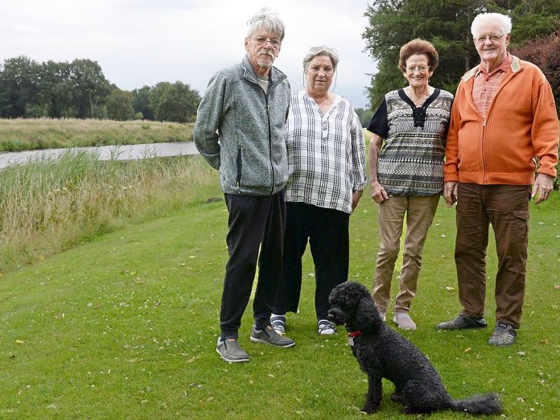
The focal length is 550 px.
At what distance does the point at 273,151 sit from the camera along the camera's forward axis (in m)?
4.20

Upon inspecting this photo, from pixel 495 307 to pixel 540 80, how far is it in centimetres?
240

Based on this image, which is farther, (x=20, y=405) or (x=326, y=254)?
(x=326, y=254)

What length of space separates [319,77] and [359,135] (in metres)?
0.64

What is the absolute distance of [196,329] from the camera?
520 cm

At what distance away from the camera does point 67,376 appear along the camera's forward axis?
13.6 ft

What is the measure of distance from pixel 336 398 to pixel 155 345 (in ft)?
5.97

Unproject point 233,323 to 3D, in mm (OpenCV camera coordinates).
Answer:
(-375, 911, 4416)

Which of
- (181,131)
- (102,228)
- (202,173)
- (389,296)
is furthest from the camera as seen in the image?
(181,131)

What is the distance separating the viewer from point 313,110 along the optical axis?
4757 mm

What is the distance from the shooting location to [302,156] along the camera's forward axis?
4683 mm

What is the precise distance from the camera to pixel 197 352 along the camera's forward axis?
4.64 metres

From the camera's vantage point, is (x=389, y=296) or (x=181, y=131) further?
(x=181, y=131)

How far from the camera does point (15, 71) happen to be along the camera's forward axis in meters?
73.4

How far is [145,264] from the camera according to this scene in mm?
7958

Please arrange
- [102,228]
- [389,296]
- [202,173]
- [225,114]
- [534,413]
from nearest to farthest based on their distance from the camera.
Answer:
1. [534,413]
2. [225,114]
3. [389,296]
4. [102,228]
5. [202,173]

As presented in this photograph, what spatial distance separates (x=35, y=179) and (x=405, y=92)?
33.1 feet

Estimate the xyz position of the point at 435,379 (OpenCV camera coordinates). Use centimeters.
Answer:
(92, 101, 337)

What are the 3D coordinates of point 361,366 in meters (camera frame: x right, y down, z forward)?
(0.51, 0.98, 3.51)

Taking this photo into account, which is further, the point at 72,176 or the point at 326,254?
the point at 72,176

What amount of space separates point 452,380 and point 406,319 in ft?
3.48

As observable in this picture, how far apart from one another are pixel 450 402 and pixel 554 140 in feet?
6.94

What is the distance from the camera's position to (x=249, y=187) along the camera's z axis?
4096 mm
